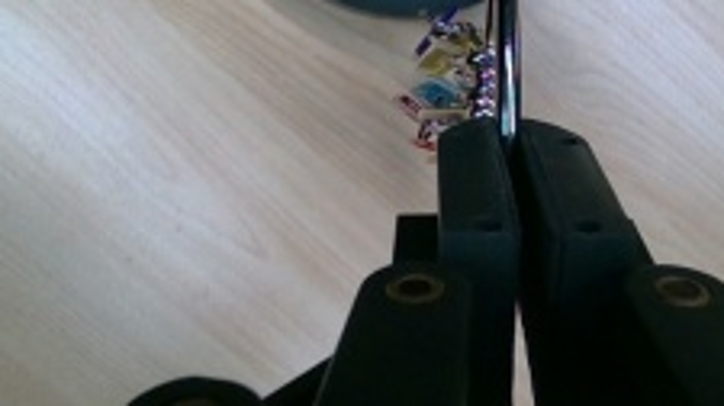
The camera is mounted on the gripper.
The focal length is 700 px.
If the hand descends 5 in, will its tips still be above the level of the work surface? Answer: Yes.
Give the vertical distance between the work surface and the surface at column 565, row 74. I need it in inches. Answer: 0.0
